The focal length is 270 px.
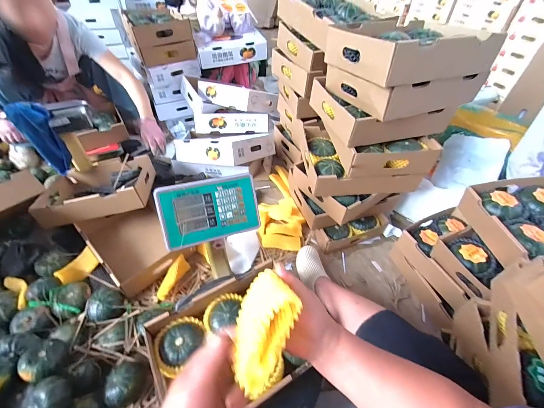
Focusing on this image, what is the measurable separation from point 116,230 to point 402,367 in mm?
1016

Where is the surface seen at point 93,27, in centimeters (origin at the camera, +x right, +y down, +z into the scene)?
(-110.8, -109.7, 165.6)

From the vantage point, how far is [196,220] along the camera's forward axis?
0.657 meters

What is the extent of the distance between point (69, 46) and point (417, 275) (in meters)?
1.540

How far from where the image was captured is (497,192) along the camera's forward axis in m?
0.742

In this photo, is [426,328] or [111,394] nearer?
[111,394]

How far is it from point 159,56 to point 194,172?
23.82 inches

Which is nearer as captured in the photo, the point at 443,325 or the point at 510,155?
the point at 443,325

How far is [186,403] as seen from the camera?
255 mm

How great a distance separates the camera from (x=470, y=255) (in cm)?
71.8

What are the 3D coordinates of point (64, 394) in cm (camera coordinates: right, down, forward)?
(-46.6, 42.6, 59.8)

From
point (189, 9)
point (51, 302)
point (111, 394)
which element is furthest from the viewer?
point (189, 9)

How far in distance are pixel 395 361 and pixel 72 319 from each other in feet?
2.882

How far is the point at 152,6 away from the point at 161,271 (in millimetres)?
2153

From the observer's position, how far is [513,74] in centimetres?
129.7

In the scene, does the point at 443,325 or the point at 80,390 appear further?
the point at 443,325

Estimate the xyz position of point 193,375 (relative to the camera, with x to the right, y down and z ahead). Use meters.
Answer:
(-0.078, 0.171, 0.265)

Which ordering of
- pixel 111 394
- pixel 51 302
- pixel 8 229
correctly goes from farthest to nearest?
pixel 8 229 → pixel 51 302 → pixel 111 394

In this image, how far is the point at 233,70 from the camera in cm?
151.0

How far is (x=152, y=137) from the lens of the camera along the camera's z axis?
44.23 inches

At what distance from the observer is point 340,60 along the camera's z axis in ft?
2.273

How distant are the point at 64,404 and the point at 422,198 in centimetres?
121.3

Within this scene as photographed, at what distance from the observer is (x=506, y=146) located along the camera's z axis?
93.6cm
